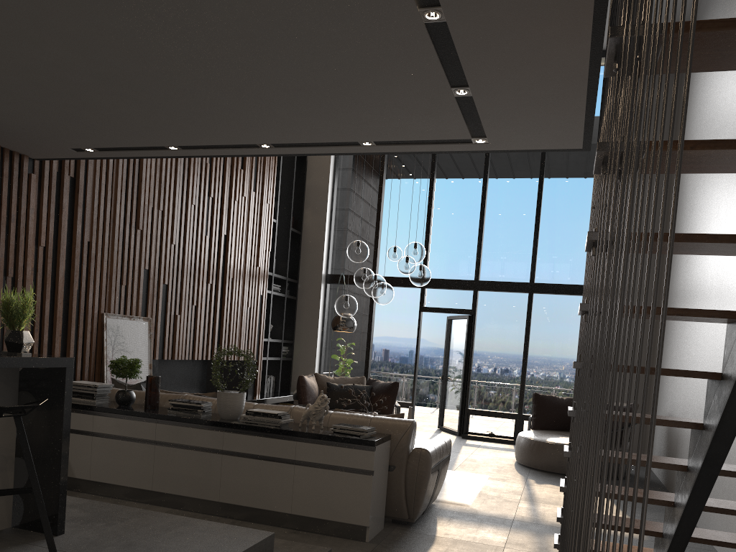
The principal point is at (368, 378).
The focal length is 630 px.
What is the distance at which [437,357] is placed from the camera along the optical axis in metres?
28.1

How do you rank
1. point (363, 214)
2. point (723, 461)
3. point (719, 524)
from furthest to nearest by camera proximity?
point (363, 214) > point (719, 524) > point (723, 461)

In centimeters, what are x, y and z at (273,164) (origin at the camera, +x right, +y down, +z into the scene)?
(-137, -310, 913)

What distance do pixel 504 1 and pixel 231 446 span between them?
327 centimetres

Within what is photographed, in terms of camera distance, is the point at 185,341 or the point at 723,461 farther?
the point at 185,341

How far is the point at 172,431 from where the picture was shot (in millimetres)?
4700

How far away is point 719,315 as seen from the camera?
2.24 metres

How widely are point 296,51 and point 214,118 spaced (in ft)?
3.79

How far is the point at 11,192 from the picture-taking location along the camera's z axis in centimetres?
498

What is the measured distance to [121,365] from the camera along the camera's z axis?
4.99m

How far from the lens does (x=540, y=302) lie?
32.2 ft

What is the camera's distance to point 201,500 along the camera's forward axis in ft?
15.3

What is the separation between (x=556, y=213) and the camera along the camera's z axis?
9712 mm

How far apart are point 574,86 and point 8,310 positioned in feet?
9.59

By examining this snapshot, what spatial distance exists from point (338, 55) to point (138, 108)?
5.09 feet

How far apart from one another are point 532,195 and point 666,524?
750 cm

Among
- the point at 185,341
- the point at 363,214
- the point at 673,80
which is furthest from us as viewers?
the point at 363,214

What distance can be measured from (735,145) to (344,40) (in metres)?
1.70

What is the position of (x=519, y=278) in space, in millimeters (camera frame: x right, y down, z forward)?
(2381, -1573, 9902)

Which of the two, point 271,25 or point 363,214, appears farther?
point 363,214

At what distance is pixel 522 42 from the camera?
264cm

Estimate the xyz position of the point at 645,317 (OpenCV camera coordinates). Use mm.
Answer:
(461, -102, 1046)

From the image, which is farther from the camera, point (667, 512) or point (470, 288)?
point (470, 288)
